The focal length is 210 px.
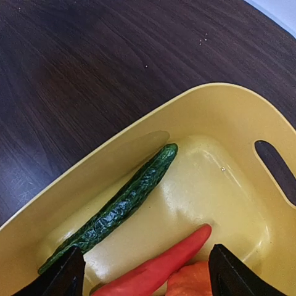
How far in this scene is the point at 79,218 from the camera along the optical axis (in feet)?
0.77

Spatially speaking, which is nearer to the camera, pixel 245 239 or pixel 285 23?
pixel 245 239

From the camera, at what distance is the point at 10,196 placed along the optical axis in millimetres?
251

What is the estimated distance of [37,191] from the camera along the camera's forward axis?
249 mm

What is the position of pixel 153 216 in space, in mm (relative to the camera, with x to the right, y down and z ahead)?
(6, 78, 232)

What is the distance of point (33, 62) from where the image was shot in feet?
0.94

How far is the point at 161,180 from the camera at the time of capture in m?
0.24

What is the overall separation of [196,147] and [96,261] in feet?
0.60

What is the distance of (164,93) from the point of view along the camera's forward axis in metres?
0.26

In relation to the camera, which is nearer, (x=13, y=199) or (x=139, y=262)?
(x=139, y=262)

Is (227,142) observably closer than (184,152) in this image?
Yes

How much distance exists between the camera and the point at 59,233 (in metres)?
0.23

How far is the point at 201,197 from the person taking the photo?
9.12 inches

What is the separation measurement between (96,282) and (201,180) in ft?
0.60

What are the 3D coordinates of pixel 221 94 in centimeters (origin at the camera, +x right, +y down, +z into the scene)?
(5.3, -3.9, 14.2)

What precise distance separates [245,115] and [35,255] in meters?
0.28
